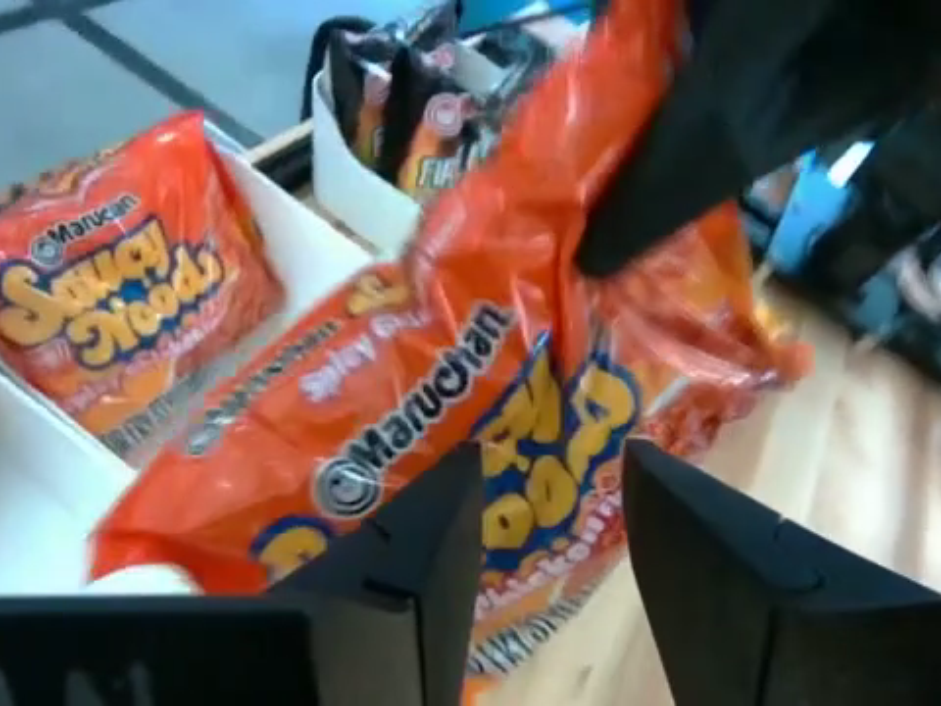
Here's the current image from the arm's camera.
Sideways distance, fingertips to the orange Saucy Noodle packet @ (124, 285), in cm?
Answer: From here, 16 cm left.
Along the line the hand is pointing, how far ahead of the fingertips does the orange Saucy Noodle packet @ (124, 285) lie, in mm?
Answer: About 158 mm along the axis.
